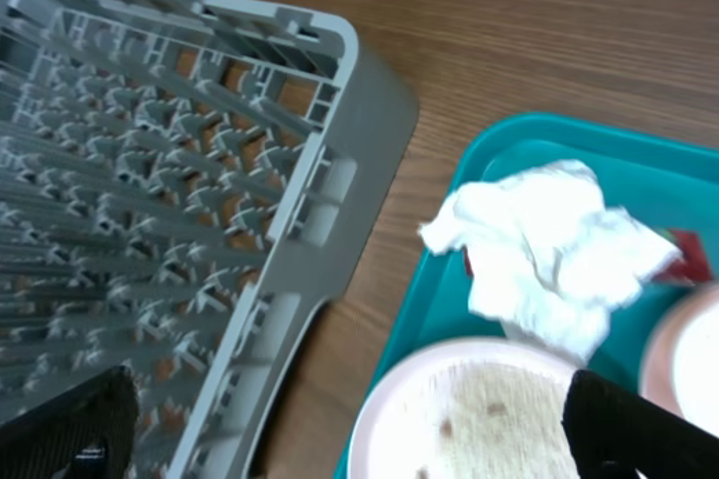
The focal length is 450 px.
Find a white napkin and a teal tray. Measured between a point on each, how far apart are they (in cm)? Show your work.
White napkin: pixel (563, 253), depth ≈ 25.0 cm
Teal tray: pixel (686, 187), depth ≈ 26.5 cm
Offset across the image ≈ 9.0 cm
Depth offset = 26.5 - 25.0 = 1.5 cm
Straight-line distance = sqrt(offset across the image^2 + depth offset^2) = sqrt(9.0^2 + 1.5^2) = 9.1 cm
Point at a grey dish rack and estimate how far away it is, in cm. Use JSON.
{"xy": [164, 126], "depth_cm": 43.8}
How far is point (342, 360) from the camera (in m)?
0.340
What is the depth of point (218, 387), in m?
0.264
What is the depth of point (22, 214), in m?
0.483
